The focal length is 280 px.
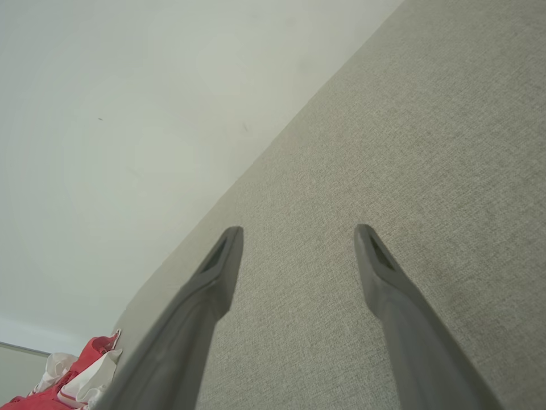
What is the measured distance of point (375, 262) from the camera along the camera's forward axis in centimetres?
8.6

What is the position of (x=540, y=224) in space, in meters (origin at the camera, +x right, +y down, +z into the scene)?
(0.125, 0.008, 0.112)

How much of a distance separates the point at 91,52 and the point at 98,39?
1.19 inches

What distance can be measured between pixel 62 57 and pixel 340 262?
0.680 metres

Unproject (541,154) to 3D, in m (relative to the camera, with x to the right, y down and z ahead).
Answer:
(0.137, -0.027, 0.125)

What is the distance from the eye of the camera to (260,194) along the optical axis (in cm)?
35.9

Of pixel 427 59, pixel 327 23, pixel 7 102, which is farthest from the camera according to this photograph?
pixel 7 102

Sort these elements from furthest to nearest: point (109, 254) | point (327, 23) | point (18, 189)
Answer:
point (109, 254) → point (18, 189) → point (327, 23)

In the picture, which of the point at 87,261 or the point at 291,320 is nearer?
the point at 291,320

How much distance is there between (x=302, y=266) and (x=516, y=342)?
0.146 metres

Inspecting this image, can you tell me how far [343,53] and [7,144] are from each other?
2.528 ft

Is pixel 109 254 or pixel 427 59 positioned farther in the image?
pixel 109 254

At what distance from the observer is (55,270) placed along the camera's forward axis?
2.996 ft

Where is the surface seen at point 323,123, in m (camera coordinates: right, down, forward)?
(0.059, -0.094, 0.321)

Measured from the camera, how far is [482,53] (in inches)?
7.36

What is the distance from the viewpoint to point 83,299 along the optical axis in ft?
3.275

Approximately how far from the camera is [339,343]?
166 millimetres

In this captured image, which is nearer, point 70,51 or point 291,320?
point 291,320

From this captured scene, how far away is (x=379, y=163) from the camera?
0.211 metres

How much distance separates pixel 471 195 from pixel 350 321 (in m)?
0.104

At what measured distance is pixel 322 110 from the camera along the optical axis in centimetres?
34.9

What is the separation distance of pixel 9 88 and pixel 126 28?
0.287 m

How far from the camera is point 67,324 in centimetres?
107.5
